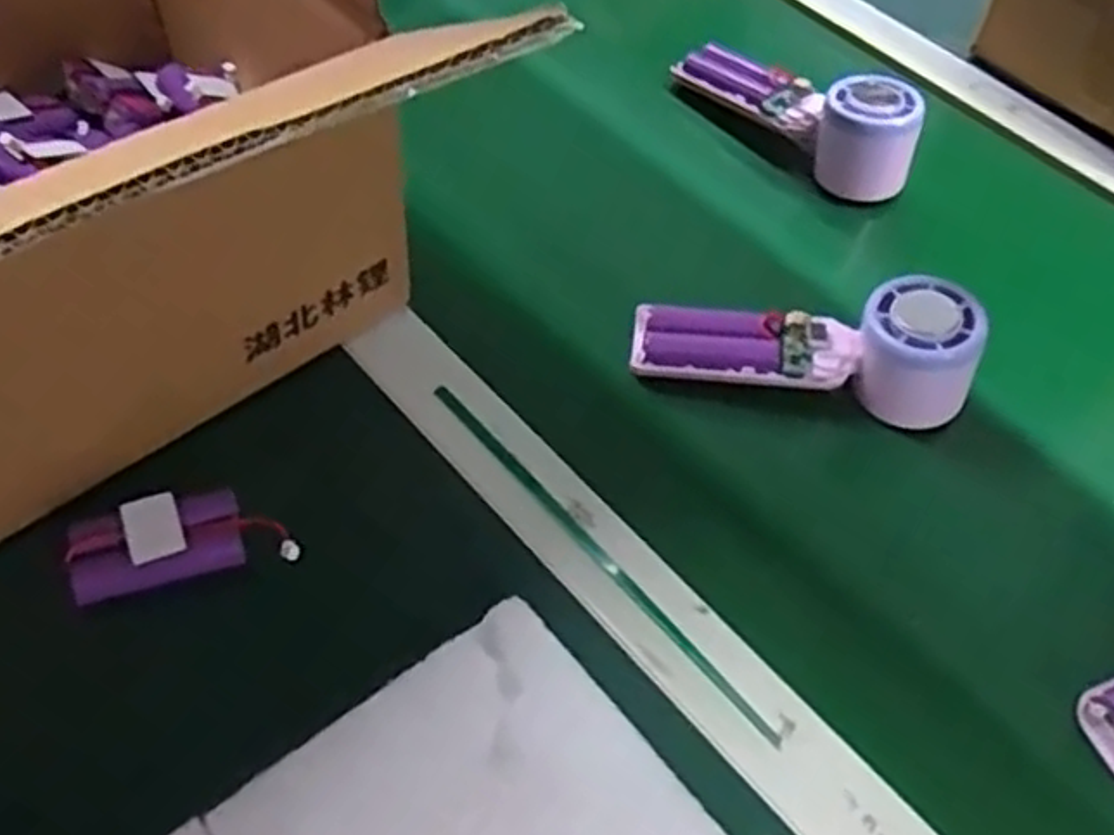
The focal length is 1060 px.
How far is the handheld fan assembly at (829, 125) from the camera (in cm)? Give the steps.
Edge pixels: (670, 73), (925, 119)
True span ≈ 16.1 cm
Apparent span = √((925 - 670)² + (119 - 73)²) = 259 px
Depth = focal length · true span / apparent span = 1060 · 16.1 / 259 = 65.9 cm
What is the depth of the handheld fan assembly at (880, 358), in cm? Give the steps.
Edge pixels: (640, 304), (976, 371)
True span ≈ 17.2 cm
Apparent span = √((976 - 640)² + (371 - 304)²) = 343 px
Depth = focal length · true span / apparent span = 1060 · 17.2 / 343 = 53.2 cm
